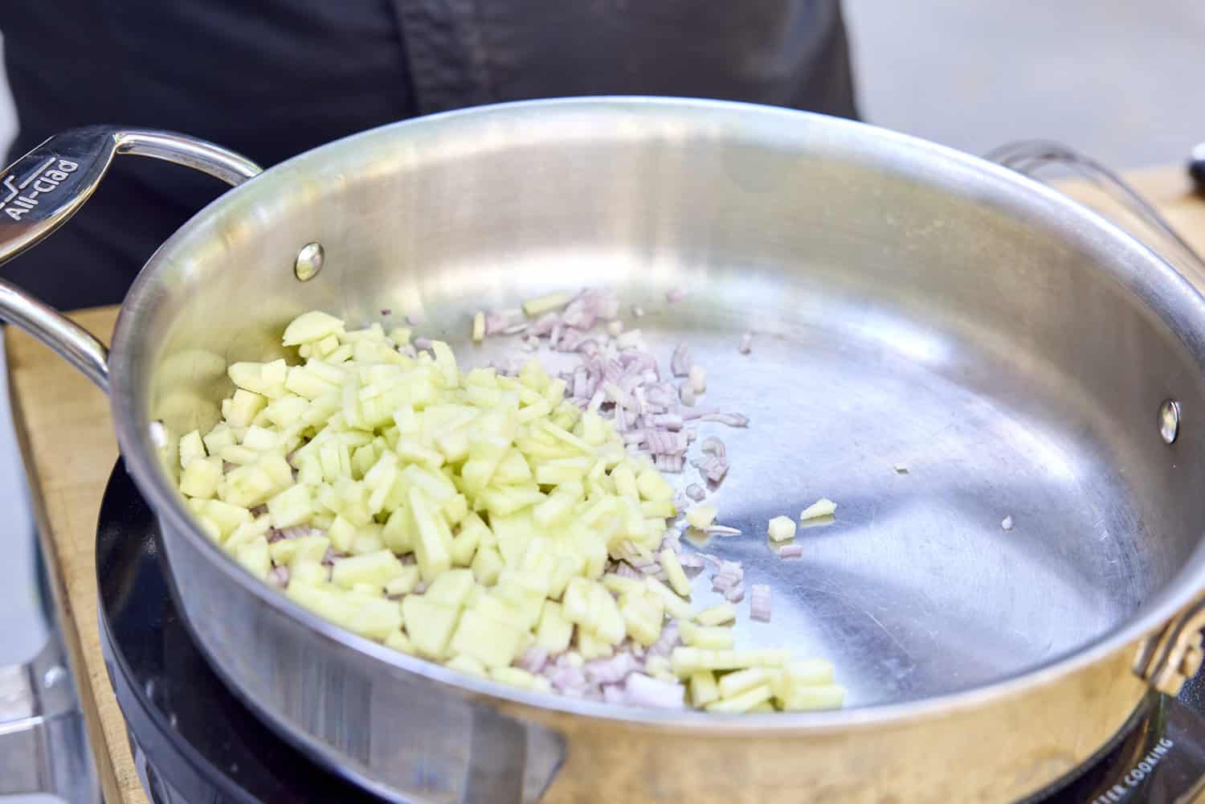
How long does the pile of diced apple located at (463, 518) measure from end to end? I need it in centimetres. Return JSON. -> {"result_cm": 18.0}
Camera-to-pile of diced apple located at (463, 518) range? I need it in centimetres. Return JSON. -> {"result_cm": 50.5}
